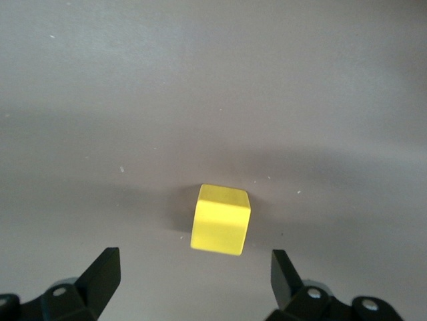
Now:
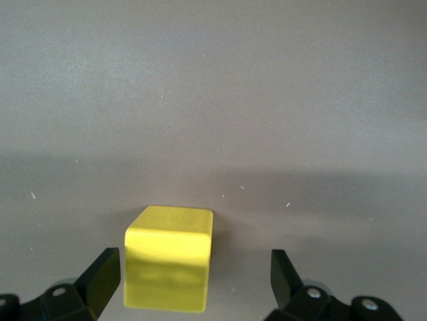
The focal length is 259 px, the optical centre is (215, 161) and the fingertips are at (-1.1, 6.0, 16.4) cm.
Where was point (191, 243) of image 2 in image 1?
[238, 213]
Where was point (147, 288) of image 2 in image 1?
[205, 238]
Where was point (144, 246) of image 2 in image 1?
[208, 212]
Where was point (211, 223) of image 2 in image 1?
[248, 200]
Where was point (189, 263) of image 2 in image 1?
[235, 225]
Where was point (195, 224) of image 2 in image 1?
[239, 200]
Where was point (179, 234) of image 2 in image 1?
[231, 206]
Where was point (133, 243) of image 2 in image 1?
[201, 210]
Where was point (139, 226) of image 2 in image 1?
[204, 198]
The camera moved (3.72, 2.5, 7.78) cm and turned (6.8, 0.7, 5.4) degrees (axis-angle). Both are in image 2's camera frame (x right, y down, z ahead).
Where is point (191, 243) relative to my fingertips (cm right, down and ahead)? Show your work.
In image 1: (238, 213)
Lens distortion: small
Corrected for the turn = (238, 213) rotated by (-6.8, -0.7, -5.4) degrees = (242, 243)
Shift in x = 242 − 191 = 51 px
Pixels from centre = 242 − 215 = 27 px
Depth = (focal length × move right − pixels from centre × move ahead) / shift = (259 × 3.72 − 27 × 7.78) / 51 = (963.48 − 210.06) / 51 = 753.42 / 51 = 14.8 cm
Right of the camera = (x − centre x) × depth / focal length = (191 − 215) × 14.8 / 259 = -1.4 cm
Down from the camera = (y − centre y) × depth / focal length = (243 − 161) × 14.8 / 259 = 4.7 cm
Offset = (right, down, depth) − fingertips = (-1.4, 4.7, 14.8) − (-1.1, 6.0, 16.4) = (-0.3, -1.3, -1.6) cm
Between the fingers? maybe
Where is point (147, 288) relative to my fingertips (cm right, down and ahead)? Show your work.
In image 1: (205, 238)
Lens distortion: small
Corrected for the turn = (205, 238) rotated by (-6.8, -0.7, -5.4) degrees = (210, 274)
Shift in x = 210 − 147 = 63 px
Pixels from centre = 210 − 215 = -5 px
Depth = (focal length × move right − pixels from centre × move ahead) / shift = (259 × 3.72 − (-5) × 7.78) / 63 = (963.48 − (-38.9)) / 63 = 1002.38 / 63 = 15.9 cm
Right of the camera = (x − centre x) × depth / focal length = (147 − 215) × 15.9 / 259 = -4.2 cm
Down from the camera = (y − centre y) × depth / focal length = (288 − 161) × 15.9 / 259 = 7.8 cm
Offset = (right, down, depth) − fingertips = (-4.2, 7.8, 15.9) − (-1.1, 6.0, 16.4) = (-3.1, 1.8, -0.5) cm
Between the fingers? maybe
